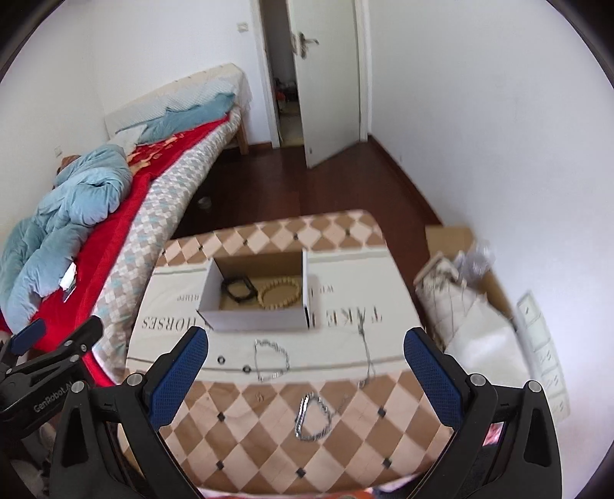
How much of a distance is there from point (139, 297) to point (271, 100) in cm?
196.7

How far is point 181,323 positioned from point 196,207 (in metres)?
1.327

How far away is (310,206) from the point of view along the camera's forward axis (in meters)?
1.392

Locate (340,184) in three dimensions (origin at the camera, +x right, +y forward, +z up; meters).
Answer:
(0.234, 1.532, 0.514)

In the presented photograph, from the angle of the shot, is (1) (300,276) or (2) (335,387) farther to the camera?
(1) (300,276)

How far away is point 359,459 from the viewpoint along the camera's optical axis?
23.6 centimetres

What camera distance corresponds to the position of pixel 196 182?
92.4 cm

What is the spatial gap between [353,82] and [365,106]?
28.1cm

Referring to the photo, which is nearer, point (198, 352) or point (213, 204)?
point (198, 352)

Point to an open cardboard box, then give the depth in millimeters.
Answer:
(253, 318), 360 millimeters

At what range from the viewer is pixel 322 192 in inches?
58.25

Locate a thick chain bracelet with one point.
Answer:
(313,418)

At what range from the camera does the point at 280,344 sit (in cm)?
37.2

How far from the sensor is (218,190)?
5.405 feet

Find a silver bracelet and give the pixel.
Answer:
(271, 359)

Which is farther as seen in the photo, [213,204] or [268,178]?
[268,178]

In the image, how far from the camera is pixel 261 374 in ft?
1.115

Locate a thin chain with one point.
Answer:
(366,354)

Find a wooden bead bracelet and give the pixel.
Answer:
(279, 295)

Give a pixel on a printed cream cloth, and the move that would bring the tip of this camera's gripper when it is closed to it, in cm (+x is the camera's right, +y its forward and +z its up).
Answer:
(352, 318), offset (8.0, 26.4, -6.3)

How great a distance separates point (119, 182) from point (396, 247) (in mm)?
1254

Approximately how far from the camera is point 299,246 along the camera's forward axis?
0.523m

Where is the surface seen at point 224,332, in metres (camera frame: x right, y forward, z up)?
(-0.145, 0.394, -0.129)
